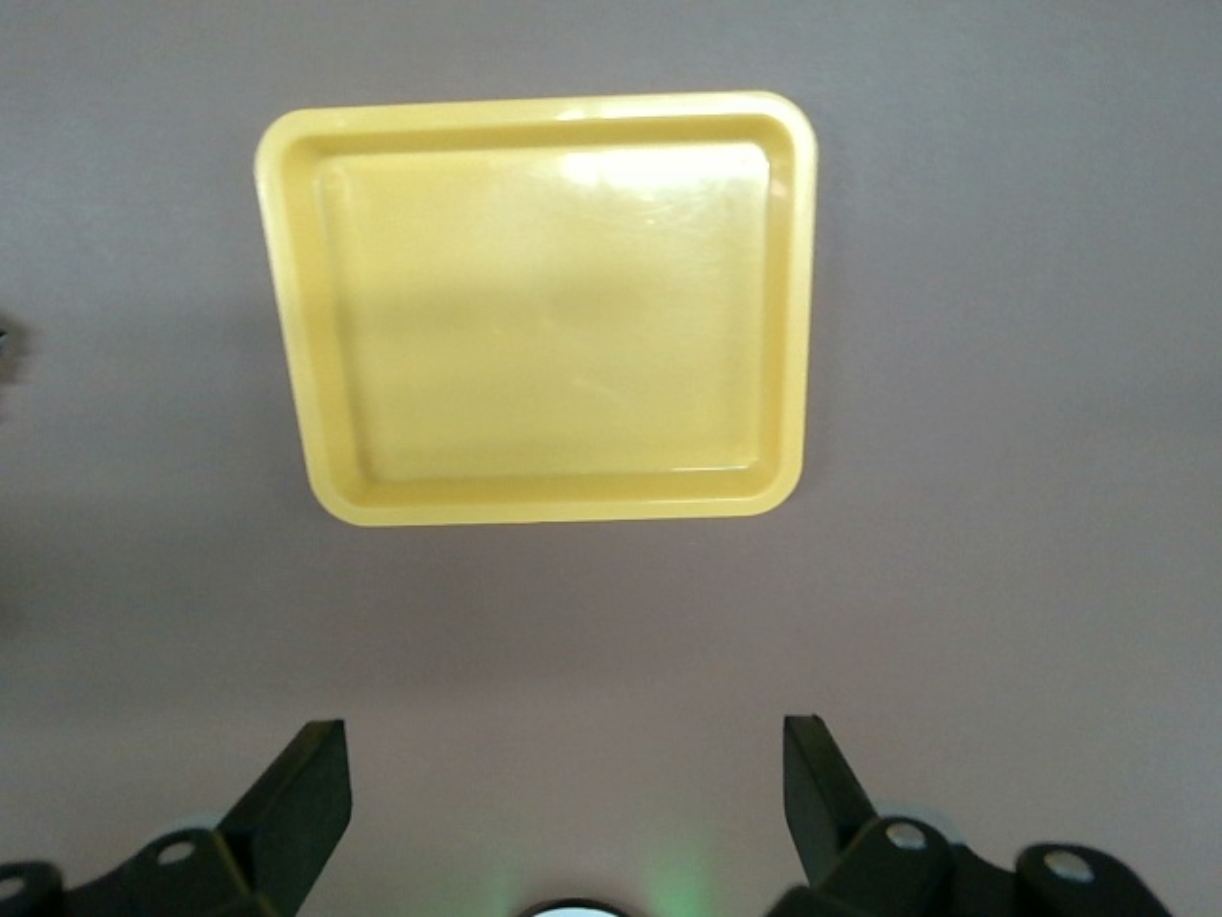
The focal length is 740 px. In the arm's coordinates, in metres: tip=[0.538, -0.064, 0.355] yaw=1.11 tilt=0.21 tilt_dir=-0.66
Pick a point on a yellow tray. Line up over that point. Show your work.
Yellow tray: at (545, 297)
Where the gripper would land: (614, 384)
Offset right in the image: about -0.045 m
Offset up in the image: about 0.059 m
Image right, in the arm's axes = (cos(yaw), sin(yaw)) = (cos(1.11), sin(1.11)) = (0.445, 0.896)
Image up, in the arm's axes = (-sin(yaw), cos(yaw)) = (-0.896, 0.445)
Move = offset right * image right + offset up * image up = -0.045 * (0.445, 0.896) + 0.059 * (-0.896, 0.445) = (-0.073, -0.014) m
Goal = tip + move = (0.538, -0.064) + (-0.073, -0.014) = (0.465, -0.078) m
Length of the move = sqrt((-0.073)^2 + (-0.014)^2) = 0.074 m
Already lined up (within 0.02 m)? 0.074 >= 0.02, so no
